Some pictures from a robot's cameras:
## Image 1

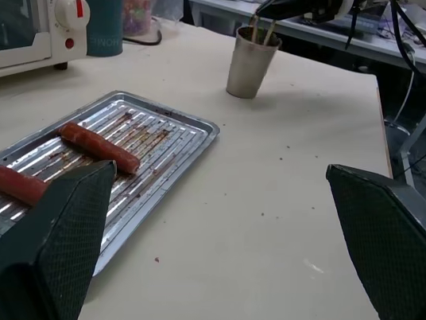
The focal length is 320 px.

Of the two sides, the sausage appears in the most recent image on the left.
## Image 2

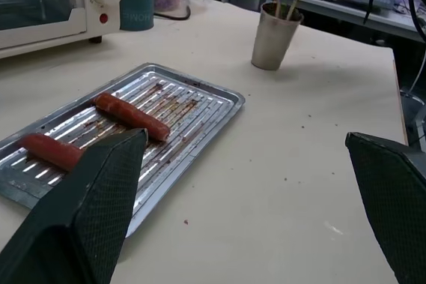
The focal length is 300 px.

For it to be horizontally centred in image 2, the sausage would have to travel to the right.
